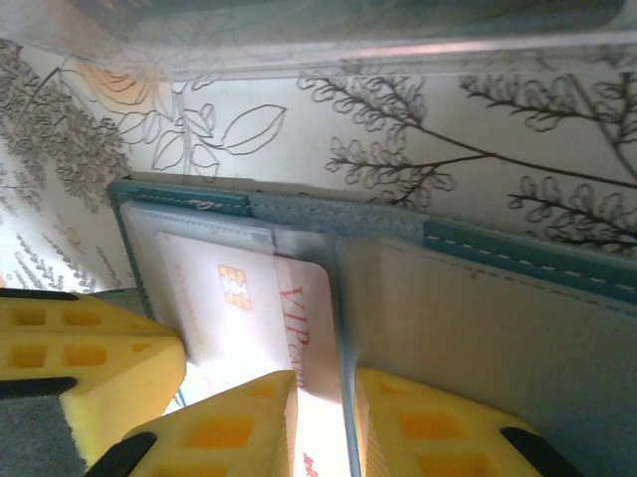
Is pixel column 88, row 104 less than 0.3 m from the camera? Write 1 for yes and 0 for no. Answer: 1
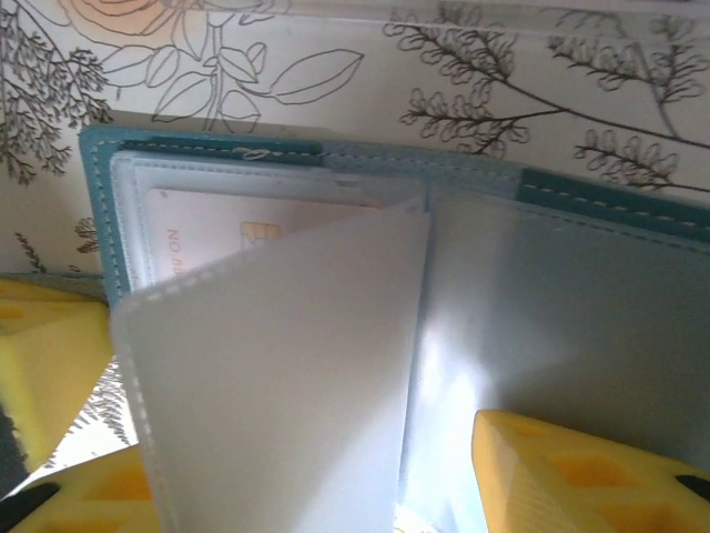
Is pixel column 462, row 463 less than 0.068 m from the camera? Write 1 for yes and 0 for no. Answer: 0
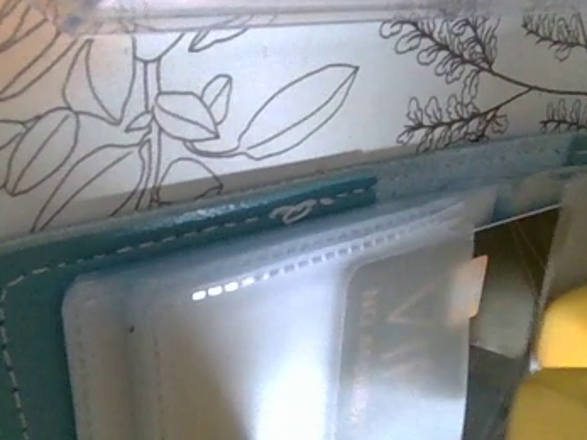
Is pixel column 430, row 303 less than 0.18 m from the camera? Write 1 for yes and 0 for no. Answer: 1
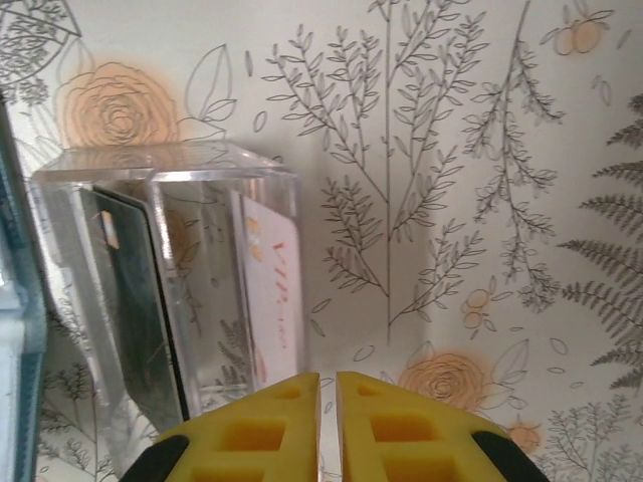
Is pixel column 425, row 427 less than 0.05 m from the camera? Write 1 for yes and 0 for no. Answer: 0
